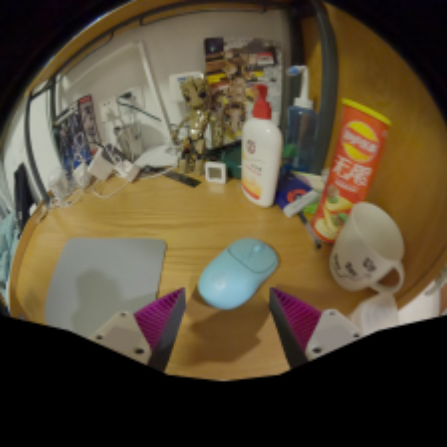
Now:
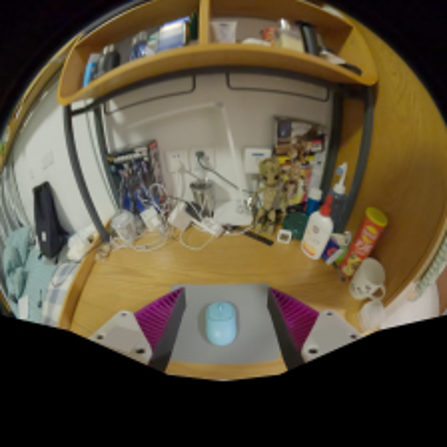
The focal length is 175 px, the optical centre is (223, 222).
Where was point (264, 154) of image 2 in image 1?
[193, 77]
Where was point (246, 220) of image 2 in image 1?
[172, 159]
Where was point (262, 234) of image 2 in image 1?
[188, 174]
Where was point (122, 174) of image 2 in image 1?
[61, 134]
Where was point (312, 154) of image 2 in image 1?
[260, 69]
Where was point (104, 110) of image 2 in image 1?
[57, 83]
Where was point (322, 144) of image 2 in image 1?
[273, 57]
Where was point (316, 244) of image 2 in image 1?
[257, 174]
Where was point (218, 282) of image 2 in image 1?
[106, 235]
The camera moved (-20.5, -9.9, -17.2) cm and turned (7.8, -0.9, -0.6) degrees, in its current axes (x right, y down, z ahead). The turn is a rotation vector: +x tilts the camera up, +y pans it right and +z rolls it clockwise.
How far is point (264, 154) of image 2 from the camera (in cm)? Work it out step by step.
Match in image 1: (193, 77)
Lens distortion: too large to triangulate
Depth ≈ 54.5 cm
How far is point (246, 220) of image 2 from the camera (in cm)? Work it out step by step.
Match in image 1: (172, 159)
Lens distortion: too large to triangulate
Depth ≈ 61.7 cm
